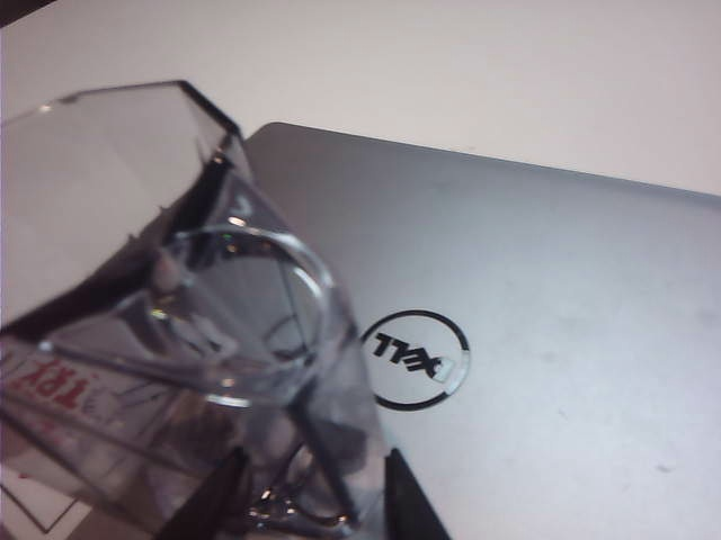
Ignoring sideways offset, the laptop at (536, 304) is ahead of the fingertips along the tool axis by 9 centimeters.
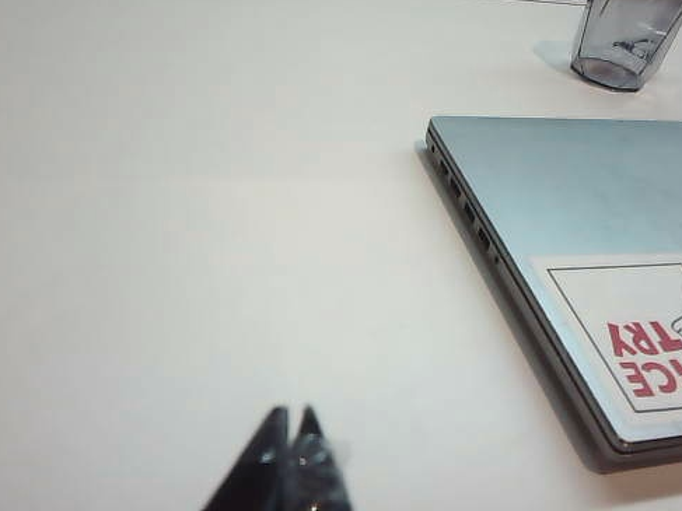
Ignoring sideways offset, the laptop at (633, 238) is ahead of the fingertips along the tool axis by 22 centimeters.
